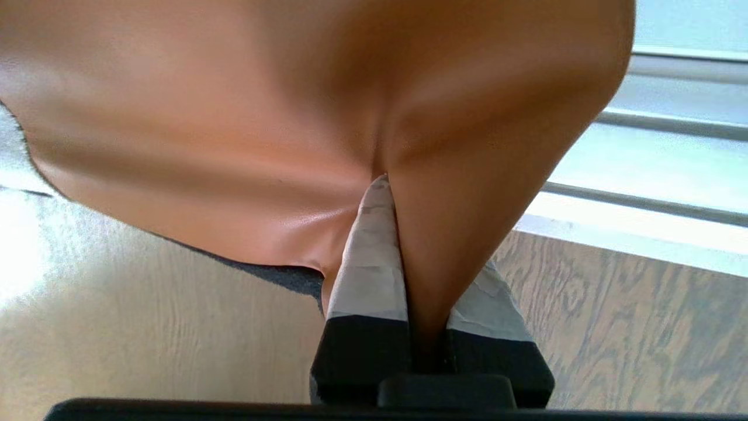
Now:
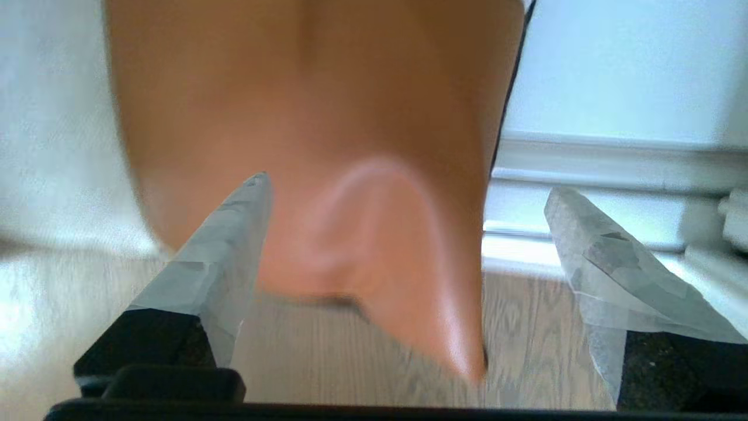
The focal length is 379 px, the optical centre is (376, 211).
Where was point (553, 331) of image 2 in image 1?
[624, 315]
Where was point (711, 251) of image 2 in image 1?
out of view
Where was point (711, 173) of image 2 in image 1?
out of view
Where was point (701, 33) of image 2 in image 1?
out of view
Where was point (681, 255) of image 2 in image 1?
out of view
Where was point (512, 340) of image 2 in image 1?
[569, 322]
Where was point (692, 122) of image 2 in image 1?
out of view
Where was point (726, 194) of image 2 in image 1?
out of view
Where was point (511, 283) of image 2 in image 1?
[577, 255]
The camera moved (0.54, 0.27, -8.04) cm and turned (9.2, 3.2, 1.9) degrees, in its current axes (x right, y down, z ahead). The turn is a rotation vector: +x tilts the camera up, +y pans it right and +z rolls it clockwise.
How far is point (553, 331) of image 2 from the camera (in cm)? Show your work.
In image 1: (624, 315)
Lens distortion: small
Without the rotation = (624, 315) rotated by (-9.2, -3.2, -1.9) degrees = (612, 371)
Shift in x = 612 - 553 = 59 px
Pixels from centre = 612 - 376 = 236 px
Depth = (focal length × move right - pixels from centre × move ahead) / shift = (379 × 0.54 - 236 × (-8.04)) / 59 = (204.66 - (-1897.44)) / 59 = 2102.1 / 59 = 35.6 cm
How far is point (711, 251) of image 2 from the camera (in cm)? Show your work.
In image 1: out of view, so can't triangulate
Depth ≈ 23.6 cm
